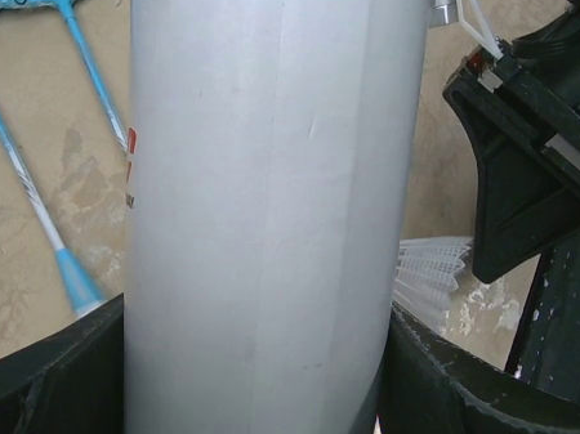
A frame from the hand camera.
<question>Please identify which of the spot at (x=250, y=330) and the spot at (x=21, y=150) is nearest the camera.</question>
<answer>the spot at (x=250, y=330)</answer>
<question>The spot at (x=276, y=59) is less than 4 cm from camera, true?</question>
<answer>no</answer>
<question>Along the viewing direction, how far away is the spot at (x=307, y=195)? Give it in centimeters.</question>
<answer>approximately 8.7 cm</answer>
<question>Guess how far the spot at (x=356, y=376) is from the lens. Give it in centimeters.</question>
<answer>approximately 10.1 cm</answer>
